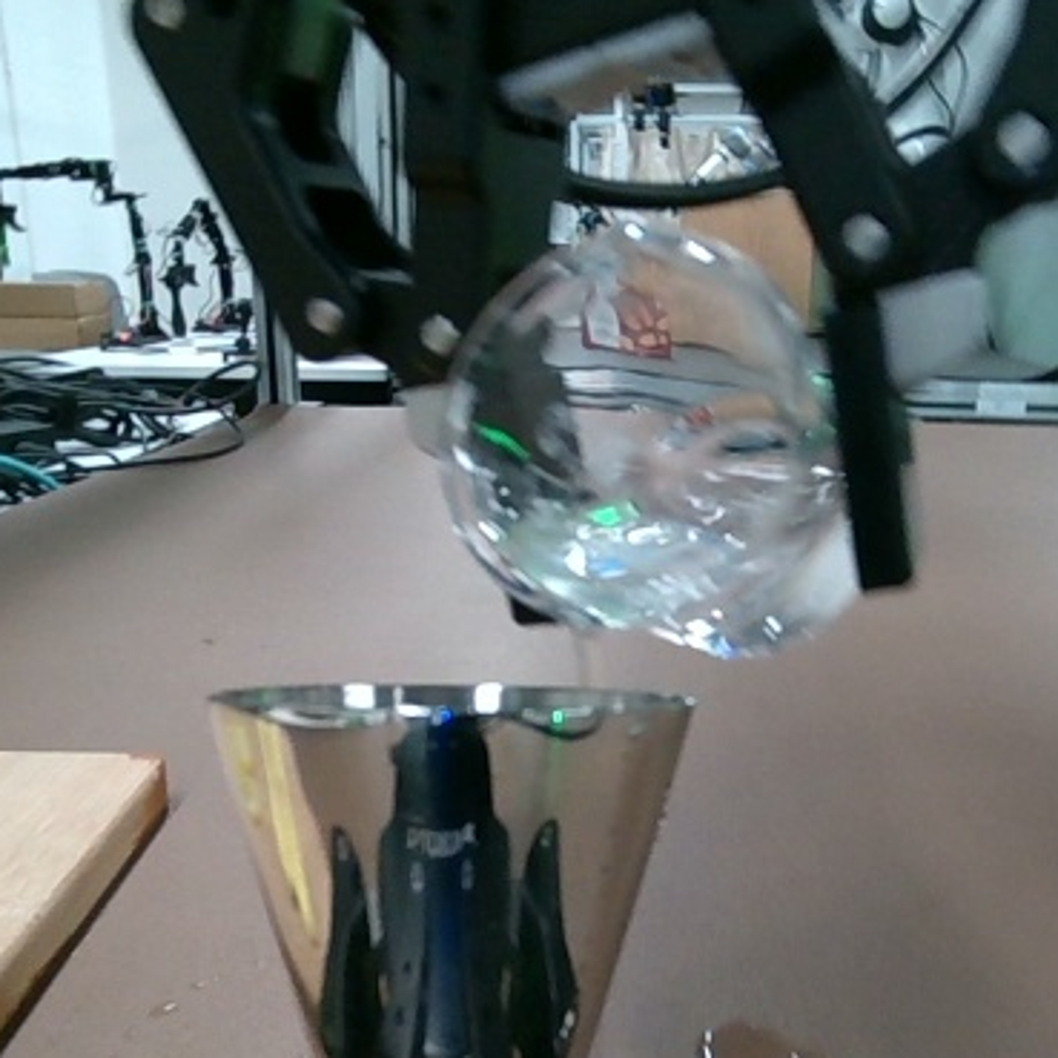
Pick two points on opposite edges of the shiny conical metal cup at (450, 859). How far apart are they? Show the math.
Real size ~ 3.8 cm
Edge pixels: (243, 811), (631, 902)
Apparent size = sqrt((631 - 243)**2 + (902 - 811)**2) = 399 px
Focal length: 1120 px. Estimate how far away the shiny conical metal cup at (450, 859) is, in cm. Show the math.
Depth = focal length * real size / apparent size = 1120 * 3.8 / 399 = 10.7 cm
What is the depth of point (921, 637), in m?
0.534
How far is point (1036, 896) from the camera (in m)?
0.314
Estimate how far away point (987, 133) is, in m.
0.158
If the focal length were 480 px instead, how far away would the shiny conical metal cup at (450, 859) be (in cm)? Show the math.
Depth = focal length * real size / apparent size = 480 * 3.8 / 399 = 4.6 cm
